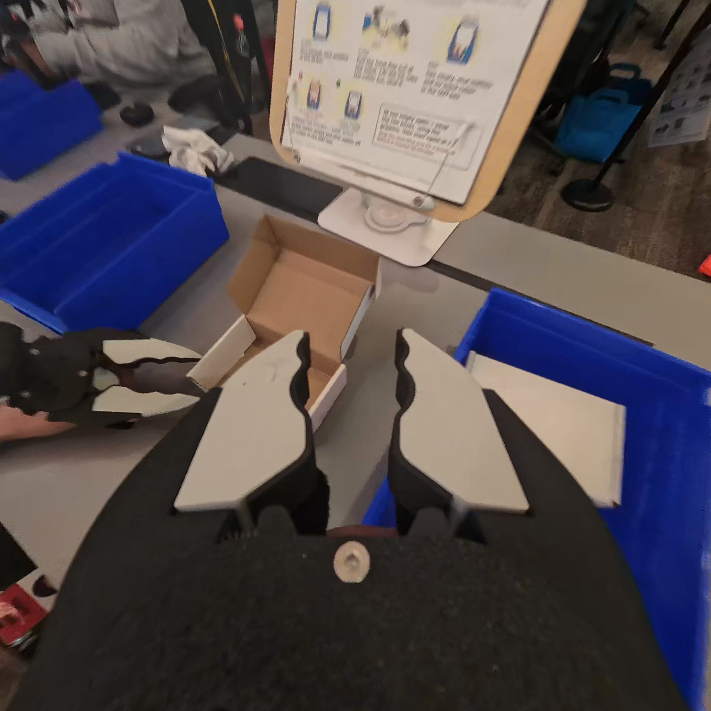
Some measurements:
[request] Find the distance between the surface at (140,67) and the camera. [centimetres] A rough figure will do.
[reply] Its depth is about 92 centimetres.
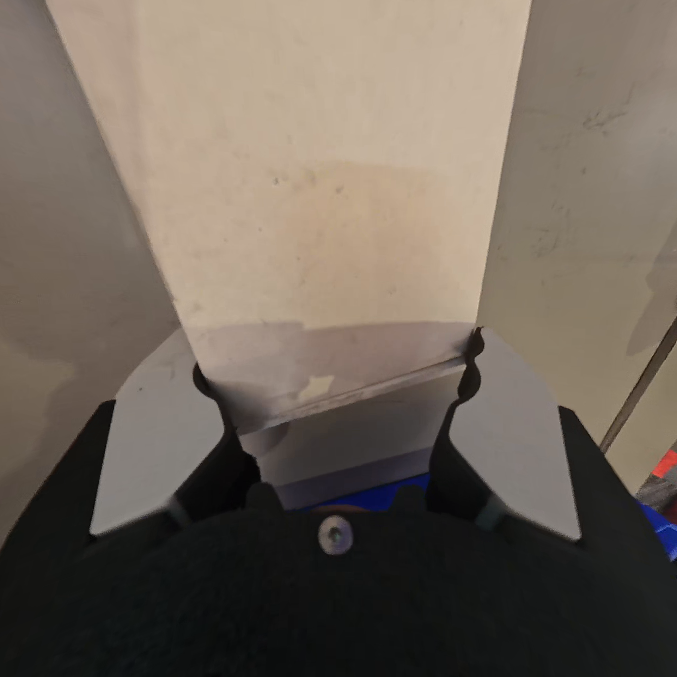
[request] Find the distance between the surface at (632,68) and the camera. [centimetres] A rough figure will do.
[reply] Its depth is about 14 centimetres.
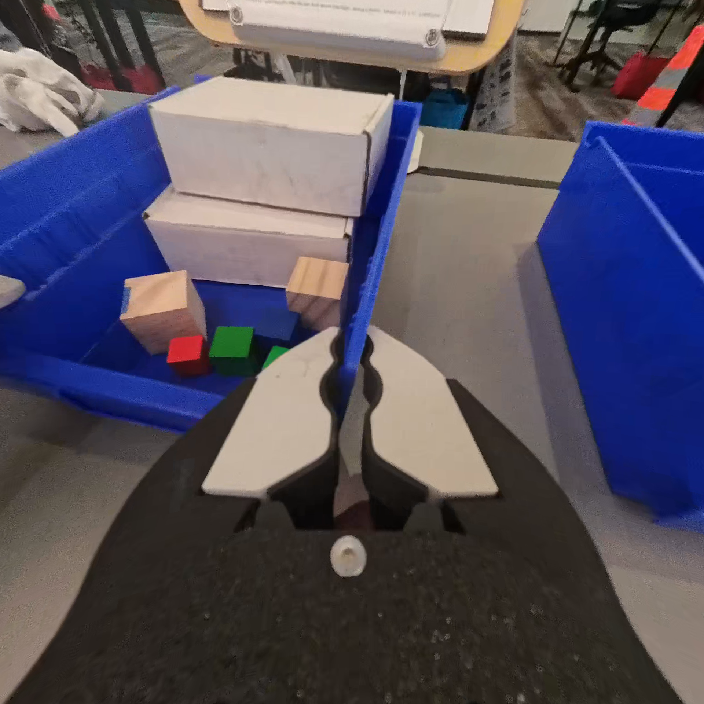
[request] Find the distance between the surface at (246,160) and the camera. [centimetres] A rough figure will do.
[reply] Its depth is about 21 centimetres.
